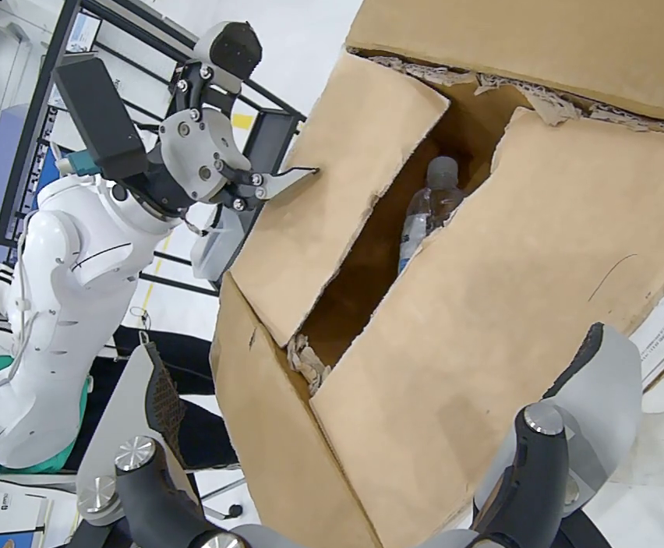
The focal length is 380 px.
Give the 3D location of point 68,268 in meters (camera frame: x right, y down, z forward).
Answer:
(-0.246, -0.005, 0.368)

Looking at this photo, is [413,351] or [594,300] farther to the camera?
[413,351]

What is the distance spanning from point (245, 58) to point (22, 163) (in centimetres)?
97.8

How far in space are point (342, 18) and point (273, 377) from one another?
2457 mm

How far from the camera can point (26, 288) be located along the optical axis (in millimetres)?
378

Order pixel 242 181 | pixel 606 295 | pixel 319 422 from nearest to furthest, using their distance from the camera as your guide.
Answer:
1. pixel 606 295
2. pixel 319 422
3. pixel 242 181

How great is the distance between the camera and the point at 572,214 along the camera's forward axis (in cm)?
16.3

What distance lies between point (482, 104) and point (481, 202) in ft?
0.284

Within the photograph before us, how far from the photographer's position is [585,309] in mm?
148

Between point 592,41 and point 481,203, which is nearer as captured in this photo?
point 592,41

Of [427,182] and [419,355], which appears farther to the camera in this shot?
[427,182]

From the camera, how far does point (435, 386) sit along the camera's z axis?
0.193m

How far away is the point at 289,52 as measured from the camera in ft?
8.575

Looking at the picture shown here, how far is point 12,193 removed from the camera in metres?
1.001

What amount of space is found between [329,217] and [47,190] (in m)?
0.268

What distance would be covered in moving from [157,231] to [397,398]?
0.278 m

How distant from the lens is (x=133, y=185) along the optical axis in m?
0.337

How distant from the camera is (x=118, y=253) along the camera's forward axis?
0.368 m

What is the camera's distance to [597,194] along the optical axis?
0.513 ft

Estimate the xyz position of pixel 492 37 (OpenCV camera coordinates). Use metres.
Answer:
(0.086, -0.131, 0.203)

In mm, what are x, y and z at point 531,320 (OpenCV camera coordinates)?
(92, 21, 165)

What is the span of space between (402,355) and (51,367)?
41.0 cm

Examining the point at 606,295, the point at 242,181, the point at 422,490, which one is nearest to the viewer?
the point at 606,295
